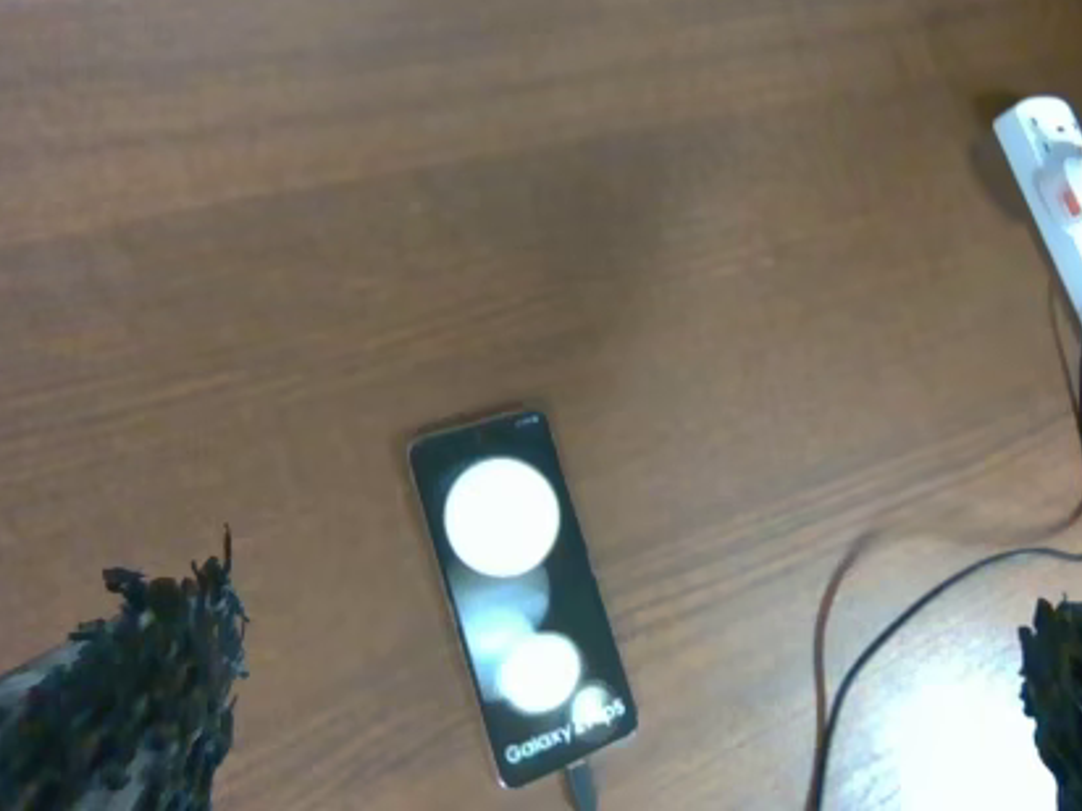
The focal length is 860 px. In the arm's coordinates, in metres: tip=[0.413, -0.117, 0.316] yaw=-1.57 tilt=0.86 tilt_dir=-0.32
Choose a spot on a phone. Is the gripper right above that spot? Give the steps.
Phone: pixel (552, 691)
Going straight down, the gripper lands at: (391, 644)
Gap right in the picture ≈ 0.075 m
Gap up in the picture ≈ -0.019 m
Picture right, in the arm's axes = (cos(yaw), sin(yaw)) = (cos(-1.57), sin(-1.57)) = (0.001, -1.000)
Picture up, in the arm's axes = (-sin(yaw), cos(yaw)) = (1.000, 0.001)
Move = gap right × picture right + gap up × picture up = 0.075 × (0.001, -1.000) + (-0.019) × (1.000, 0.001) = (-0.019, -0.075) m
New position = tip + move = (0.413, -0.117) + (-0.019, -0.075) = (0.394, -0.192) m
Distance to move = √((-0.019)² + (-0.075)²) = 0.077 m
Lined up (within 0.02 m)? 0.077 ≥ 0.02, so no
